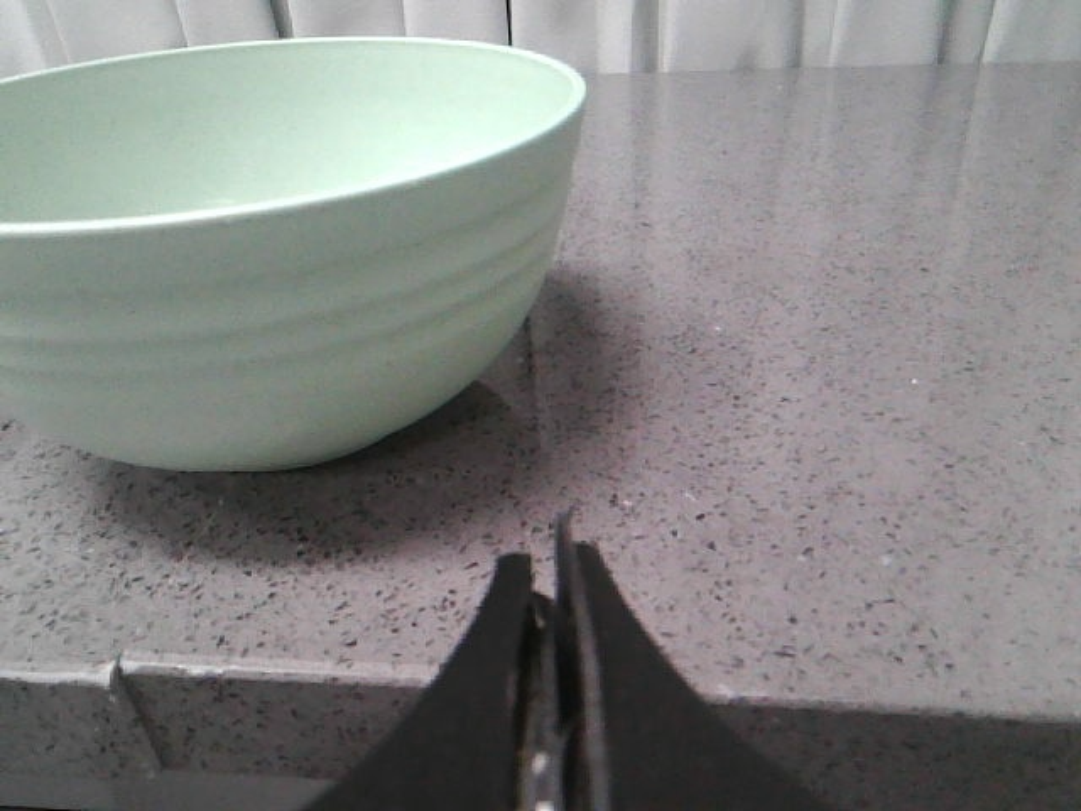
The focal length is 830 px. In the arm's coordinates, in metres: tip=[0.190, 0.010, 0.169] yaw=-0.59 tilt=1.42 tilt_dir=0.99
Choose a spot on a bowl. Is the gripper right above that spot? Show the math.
Bowl: pixel (272, 245)
Where the gripper would land: below the image
Gap right in the image ≈ -0.052 m
Gap up in the image ≈ 0.066 m
Image right, in the arm's axes = (cos(yaw), sin(yaw)) = (cos(-0.59), sin(-0.59)) = (0.831, -0.556)
Image up, in the arm's axes = (-sin(yaw), cos(yaw)) = (0.556, 0.831)
Move = gap right × image right + gap up × image up = -0.052 × (0.831, -0.556) + 0.066 × (0.556, 0.831) = (-0.007, 0.084) m
Target = tip + move = (0.190, 0.010) + (-0.007, 0.084) = (0.183, 0.094) m
Distance to move = √((-0.007)² + 0.084²) = 0.084 m
Lined up (within 0.02 m)? 0.084 ≥ 0.02, so no
